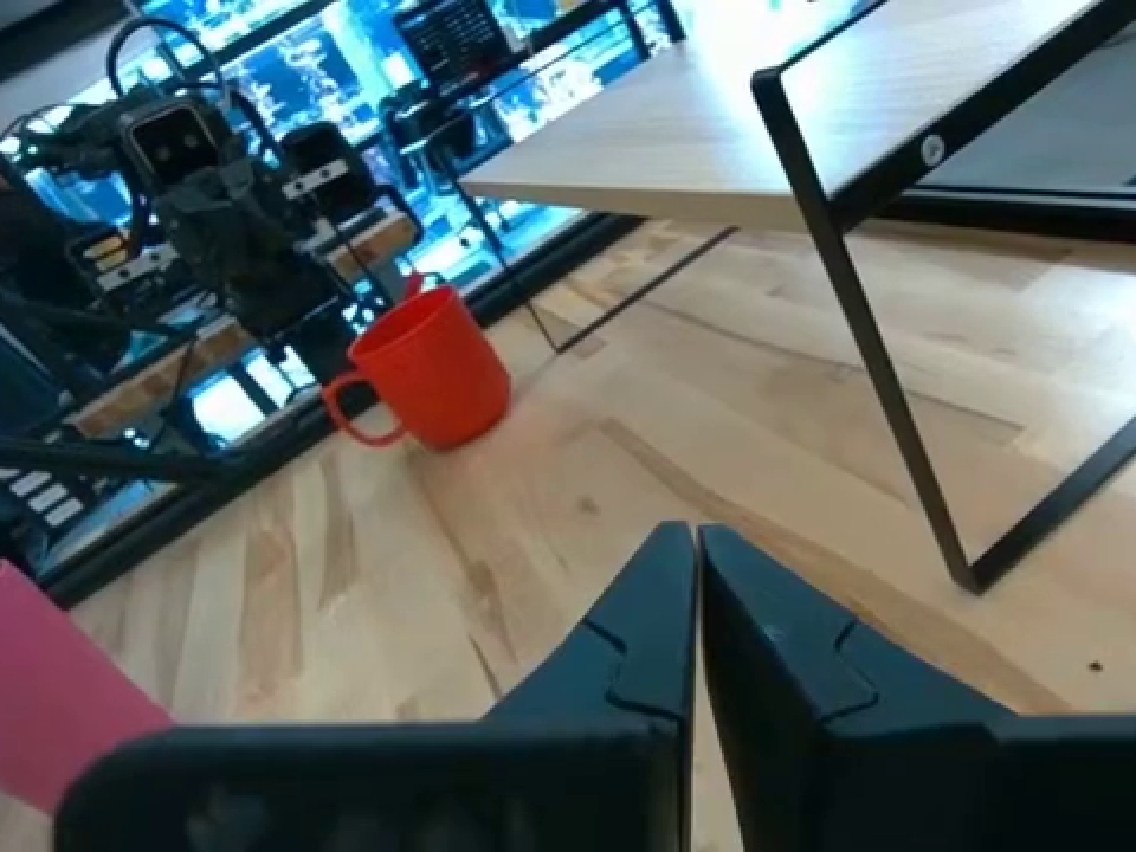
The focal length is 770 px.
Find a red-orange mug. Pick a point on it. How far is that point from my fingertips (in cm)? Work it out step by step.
Where the fingertips would meet: at (713, 557), depth: about 10.9 cm
Red-orange mug: at (429, 375), depth: about 50.9 cm
Forward = object depth - fingertip depth = 50.9 - 10.9 = 40.0 cm
Right of the fingertips: about -14.8 cm
Down from the fingertips: about -5.2 cm
Total distance = sqrt(forward^2 + right^2 + down^2) = sqrt(40.0^2 + (-14.8)^2 + (-5.2)^2) = 43.0 cm
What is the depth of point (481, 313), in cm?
73.6
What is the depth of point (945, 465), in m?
0.311
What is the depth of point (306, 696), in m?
0.390
